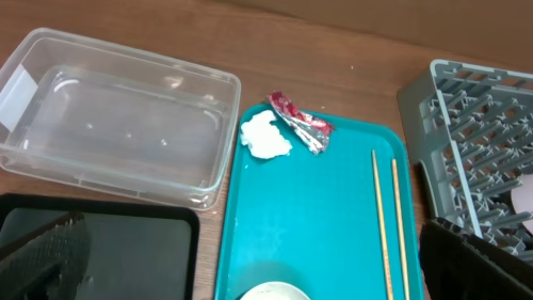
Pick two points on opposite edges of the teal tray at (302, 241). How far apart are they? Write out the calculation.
Physical size ≈ 30.8 cm
Edges: (227, 206), (412, 206)
Size in pixels = 412 - 227 = 185 px
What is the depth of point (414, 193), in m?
0.60
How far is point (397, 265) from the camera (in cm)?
53.2
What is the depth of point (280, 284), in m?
0.47
